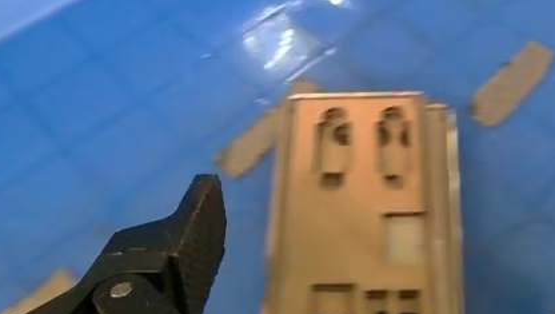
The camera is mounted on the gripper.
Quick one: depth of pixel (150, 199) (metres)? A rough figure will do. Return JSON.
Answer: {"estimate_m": 0.20}
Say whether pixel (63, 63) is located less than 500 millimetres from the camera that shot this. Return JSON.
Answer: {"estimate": true}
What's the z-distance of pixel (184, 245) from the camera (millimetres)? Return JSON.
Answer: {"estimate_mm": 125}
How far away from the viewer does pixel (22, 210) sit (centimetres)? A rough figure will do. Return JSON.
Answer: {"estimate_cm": 20}
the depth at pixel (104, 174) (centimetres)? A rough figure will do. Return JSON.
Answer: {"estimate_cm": 20}
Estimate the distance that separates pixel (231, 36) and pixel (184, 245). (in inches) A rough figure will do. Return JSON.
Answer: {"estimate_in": 5}
